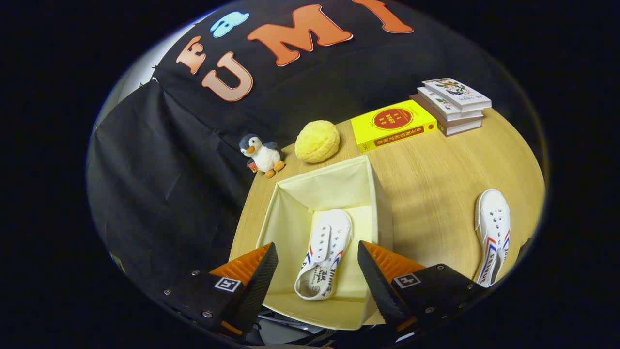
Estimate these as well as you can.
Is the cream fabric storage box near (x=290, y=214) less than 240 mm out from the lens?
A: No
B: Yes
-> A: No
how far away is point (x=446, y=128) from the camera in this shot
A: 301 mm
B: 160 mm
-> A: 301 mm
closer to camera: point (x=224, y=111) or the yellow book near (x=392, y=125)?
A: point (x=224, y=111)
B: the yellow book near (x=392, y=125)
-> B: the yellow book near (x=392, y=125)
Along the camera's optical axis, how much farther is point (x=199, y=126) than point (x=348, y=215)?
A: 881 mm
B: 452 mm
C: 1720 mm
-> B: 452 mm
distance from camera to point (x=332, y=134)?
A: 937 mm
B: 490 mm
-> B: 490 mm
